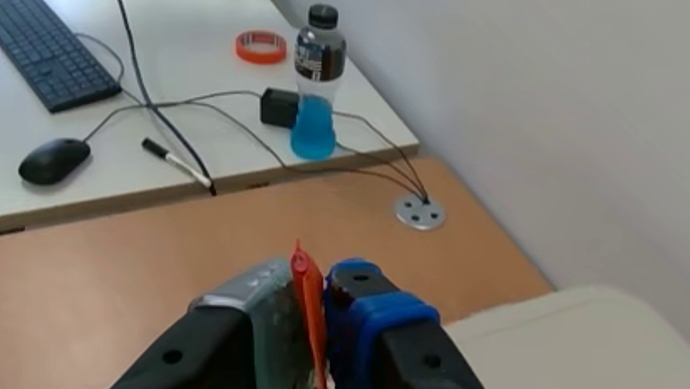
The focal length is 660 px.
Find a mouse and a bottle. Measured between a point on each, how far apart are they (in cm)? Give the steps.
Mouse: at (52, 161), depth ≈ 85.5 cm
Bottle: at (320, 44), depth ≈ 85.5 cm
Gap in the image plane ≈ 38.4 cm
Depth gap = 85.5 − 85.5 = 0.0 cm
Straight-line distance = √(gap in the image plane² + depth gap²) = √(38.4² + 0.0²) = 38.4 cm
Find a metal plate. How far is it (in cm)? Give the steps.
Location: (414, 213)
Opposite edges: (396, 207), (445, 219)
Size in pixels = √((445 − 396)² + (219 − 207)²) = 50 px
Physical size ≈ 7.2 cm
Distance from the camera = focal length × physical size ÷ size in pixels = 660 × 7.2 ÷ 50 = 95.0 cm
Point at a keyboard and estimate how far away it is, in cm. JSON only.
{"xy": [64, 74], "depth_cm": 101.2}
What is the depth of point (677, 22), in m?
0.621
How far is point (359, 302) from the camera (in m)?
0.108
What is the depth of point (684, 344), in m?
0.529
